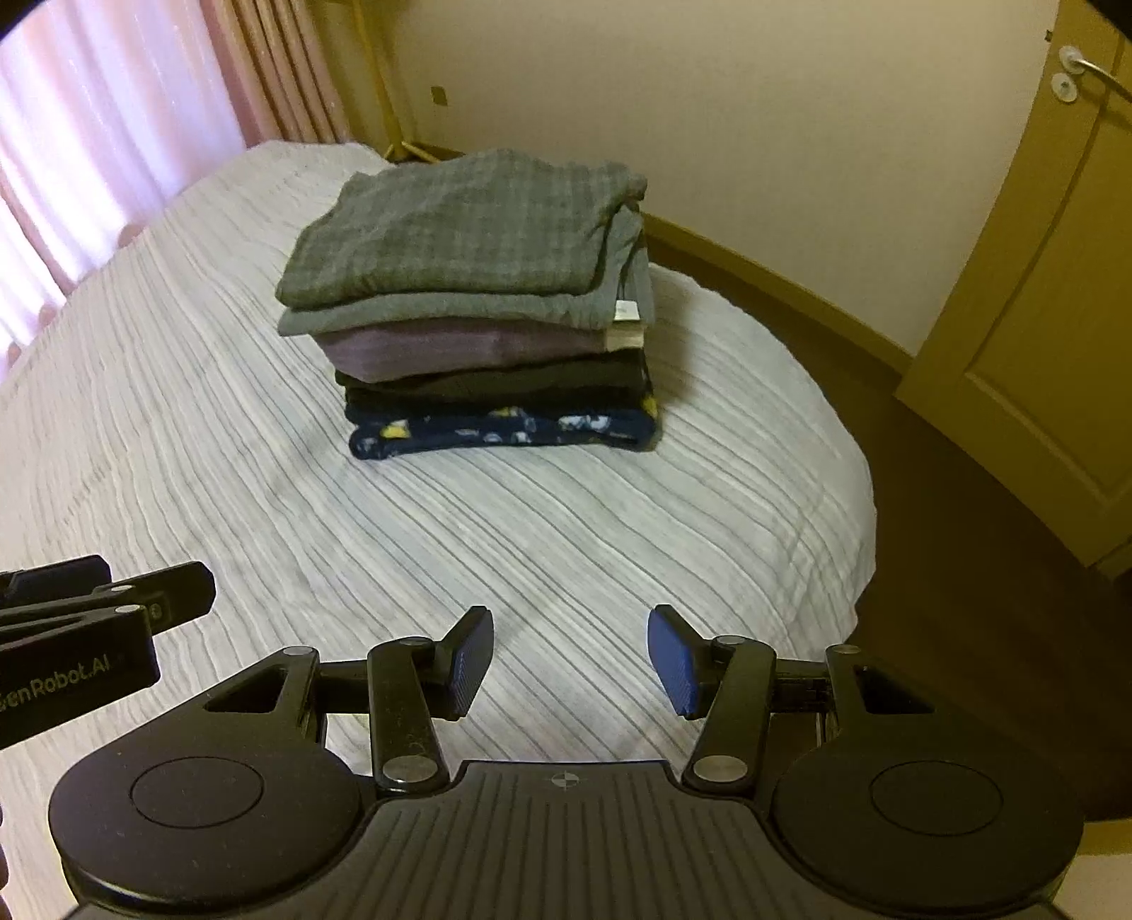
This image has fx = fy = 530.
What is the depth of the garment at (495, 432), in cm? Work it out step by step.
Real size ≈ 30.4 cm
Edge pixels: (349, 443), (656, 421)
Size in the image = √((656 − 349)² + (443 − 421)²) = 308 px
Distance from the camera = focal length × real size ÷ size in the image = 530 × 30.4 ÷ 308 = 52.3 cm
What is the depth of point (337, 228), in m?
0.42
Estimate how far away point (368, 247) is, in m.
0.39
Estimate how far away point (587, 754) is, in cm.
35.4
